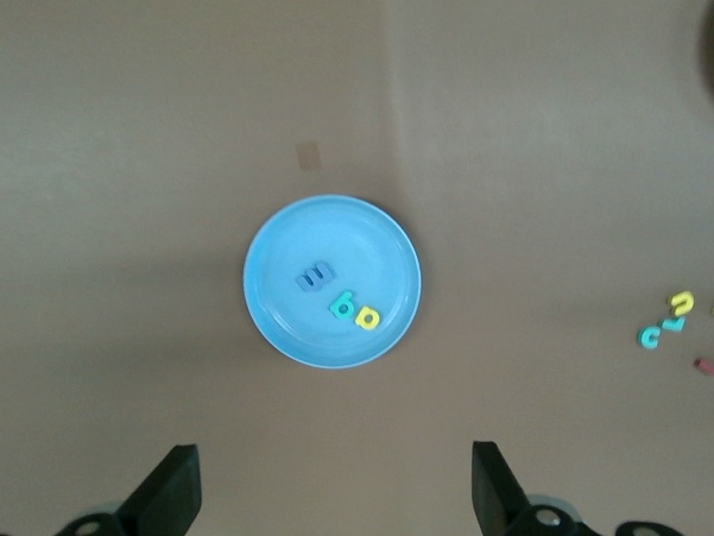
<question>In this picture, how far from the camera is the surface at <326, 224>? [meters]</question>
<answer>Depth: 0.526 m.</answer>
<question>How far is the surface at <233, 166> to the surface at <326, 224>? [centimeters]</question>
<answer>They're about 12.1 cm apart.</answer>
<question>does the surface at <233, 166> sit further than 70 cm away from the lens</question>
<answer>no</answer>
